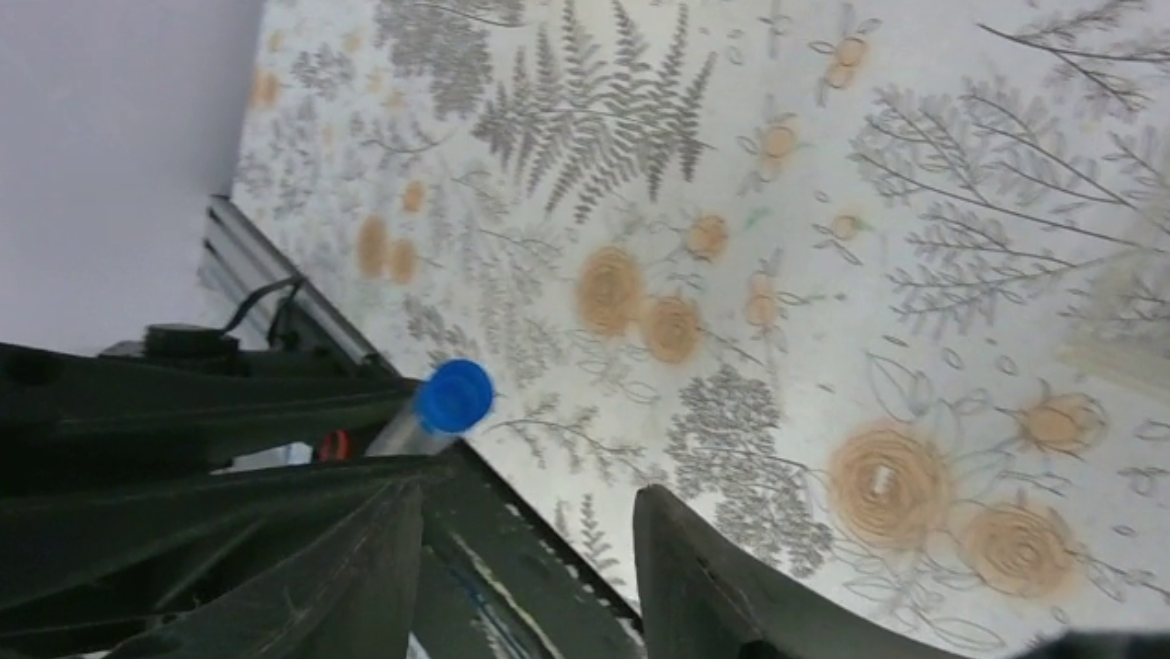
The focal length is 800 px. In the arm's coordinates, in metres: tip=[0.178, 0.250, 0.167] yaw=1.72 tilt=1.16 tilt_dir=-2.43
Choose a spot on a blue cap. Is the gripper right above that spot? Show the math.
Blue cap: pixel (457, 394)
Spot straight below the gripper: (924, 456)
Gap right in the image ~ -0.007 m
Gap up in the image ~ 0.019 m
Image right, in the arm's axes = (cos(yaw), sin(yaw)) = (cos(1.72), sin(1.72)) = (-0.149, 0.989)
Image up, in the arm's axes = (-sin(yaw), cos(yaw)) = (-0.989, -0.149)
Move = gap right * image right + gap up * image up = -0.007 * (-0.149, 0.989) + 0.019 * (-0.989, -0.149) = (-0.018, -0.010) m
Goal = tip + move = (0.178, 0.250) + (-0.018, -0.010) = (0.160, 0.240) m
Distance to move = sqrt((-0.018)**2 + (-0.010)**2) = 0.021 m
Lined up (within 0.02 m)? 0.021 >= 0.02, so no
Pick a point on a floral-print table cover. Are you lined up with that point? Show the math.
Floral-print table cover: pixel (744, 186)
Spot straight below the gripper: (924, 456)
Gap right in the image ~ -0.065 m
Gap up in the image ~ 0.099 m
Image right, in the arm's axes = (cos(yaw), sin(yaw)) = (cos(1.72), sin(1.72)) = (-0.149, 0.989)
Image up, in the arm's axes = (-sin(yaw), cos(yaw)) = (-0.989, -0.149)
Move = gap right * image right + gap up * image up = -0.065 * (-0.149, 0.989) + 0.099 * (-0.989, -0.149) = (-0.088, -0.079) m
Goal = tip + move = (0.178, 0.250) + (-0.088, -0.079) = (0.090, 0.171) m
Distance to move = sqrt((-0.088)**2 + (-0.079)**2) = 0.118 m
Lined up (within 0.02 m)? 0.118 >= 0.02, so no
